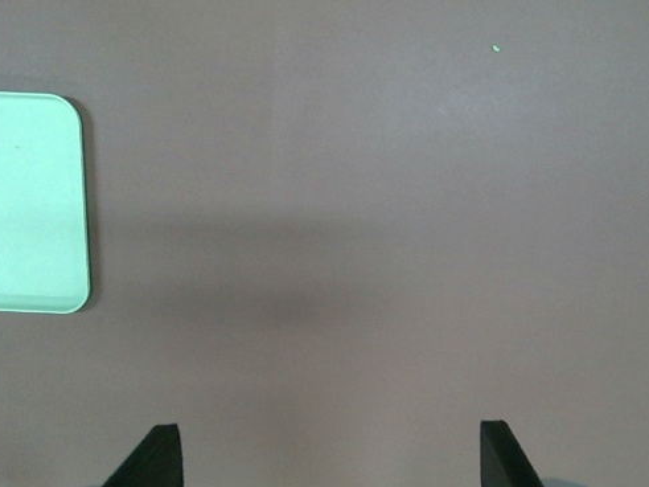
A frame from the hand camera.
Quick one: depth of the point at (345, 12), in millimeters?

569mm.

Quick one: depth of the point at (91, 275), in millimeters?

656mm.

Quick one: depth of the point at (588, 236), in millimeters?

586mm.

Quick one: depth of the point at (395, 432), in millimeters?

657mm.

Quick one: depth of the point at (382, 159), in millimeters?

595mm.

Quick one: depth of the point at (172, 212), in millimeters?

630mm.

